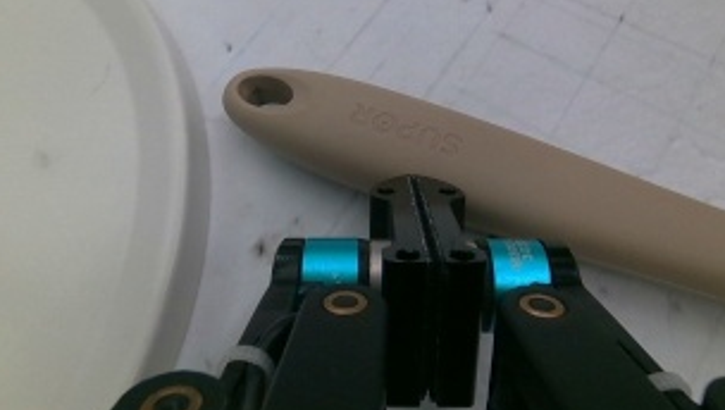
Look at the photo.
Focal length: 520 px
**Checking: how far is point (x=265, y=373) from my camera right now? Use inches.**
2.5

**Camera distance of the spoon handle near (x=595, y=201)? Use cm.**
9.2

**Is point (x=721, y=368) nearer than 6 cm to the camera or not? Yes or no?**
no

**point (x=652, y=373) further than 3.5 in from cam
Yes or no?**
no

